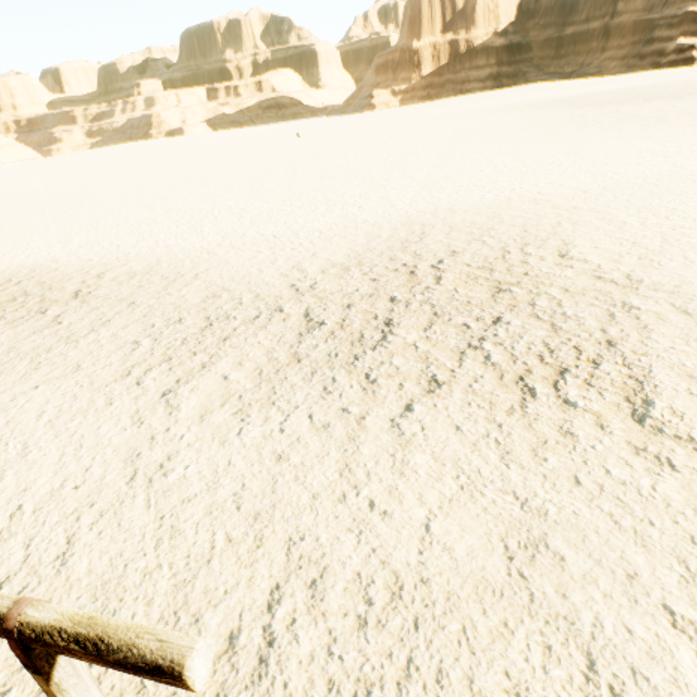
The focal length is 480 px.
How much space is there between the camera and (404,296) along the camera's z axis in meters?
5.80

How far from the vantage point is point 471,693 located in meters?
1.86

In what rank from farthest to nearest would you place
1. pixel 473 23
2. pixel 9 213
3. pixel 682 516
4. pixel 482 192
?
pixel 473 23 → pixel 9 213 → pixel 482 192 → pixel 682 516

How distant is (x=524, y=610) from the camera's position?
216 centimetres

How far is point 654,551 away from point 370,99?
8880 cm

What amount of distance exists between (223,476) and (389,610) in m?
1.45

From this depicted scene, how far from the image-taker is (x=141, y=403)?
4.10 meters

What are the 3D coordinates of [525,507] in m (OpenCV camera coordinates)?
(0.97, 0.90, 2.71)

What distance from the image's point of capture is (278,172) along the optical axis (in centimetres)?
1955

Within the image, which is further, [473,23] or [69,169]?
[473,23]

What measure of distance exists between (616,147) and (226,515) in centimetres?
1600

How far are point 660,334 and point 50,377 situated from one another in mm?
5813

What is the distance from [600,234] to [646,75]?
2863 inches

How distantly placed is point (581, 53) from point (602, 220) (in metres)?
89.5

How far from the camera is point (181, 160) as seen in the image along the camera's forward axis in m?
34.4

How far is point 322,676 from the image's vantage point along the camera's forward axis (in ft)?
6.34

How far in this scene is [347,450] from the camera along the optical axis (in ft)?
10.7

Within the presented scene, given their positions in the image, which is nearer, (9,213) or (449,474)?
(449,474)

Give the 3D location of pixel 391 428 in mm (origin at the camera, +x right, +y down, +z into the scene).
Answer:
(293, 588, 3471)

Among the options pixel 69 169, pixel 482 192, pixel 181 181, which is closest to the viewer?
pixel 482 192

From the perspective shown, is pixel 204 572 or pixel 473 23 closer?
pixel 204 572

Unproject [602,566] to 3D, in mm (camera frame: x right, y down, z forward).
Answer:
(1204, 1052, 2344)

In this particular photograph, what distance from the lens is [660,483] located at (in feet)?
9.20
